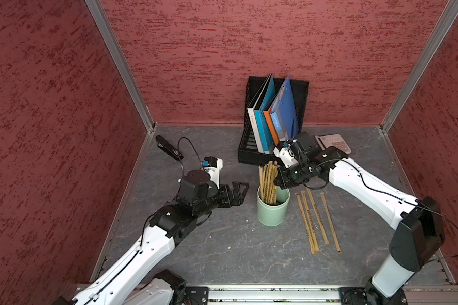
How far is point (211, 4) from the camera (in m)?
0.825
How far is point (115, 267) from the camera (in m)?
0.458
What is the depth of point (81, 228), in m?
0.790
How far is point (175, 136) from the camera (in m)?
1.196
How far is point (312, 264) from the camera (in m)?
0.826
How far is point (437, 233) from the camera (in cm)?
47.5
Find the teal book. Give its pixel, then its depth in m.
(263, 132), 0.924 m
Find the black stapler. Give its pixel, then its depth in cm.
(163, 144), 110.9 cm
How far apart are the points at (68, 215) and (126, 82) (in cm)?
56.5
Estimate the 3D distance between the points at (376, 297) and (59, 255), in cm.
88.6
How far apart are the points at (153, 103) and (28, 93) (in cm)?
57.8
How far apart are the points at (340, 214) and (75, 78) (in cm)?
101.6
